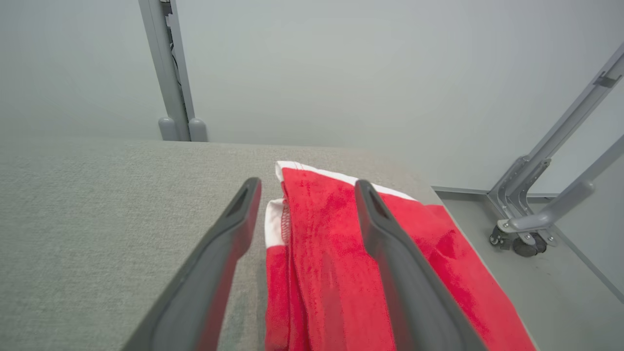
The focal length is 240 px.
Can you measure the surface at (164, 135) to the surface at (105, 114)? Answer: 0.138 m.
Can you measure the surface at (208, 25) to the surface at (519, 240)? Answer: 1.122 m.
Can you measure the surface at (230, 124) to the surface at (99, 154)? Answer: 0.350 m.
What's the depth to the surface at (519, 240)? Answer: 0.803 m.
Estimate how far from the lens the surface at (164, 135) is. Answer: 0.598 m.
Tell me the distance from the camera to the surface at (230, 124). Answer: 0.619 m.
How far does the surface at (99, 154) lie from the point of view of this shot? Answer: 0.288 m.
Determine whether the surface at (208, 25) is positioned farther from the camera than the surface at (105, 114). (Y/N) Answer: N.
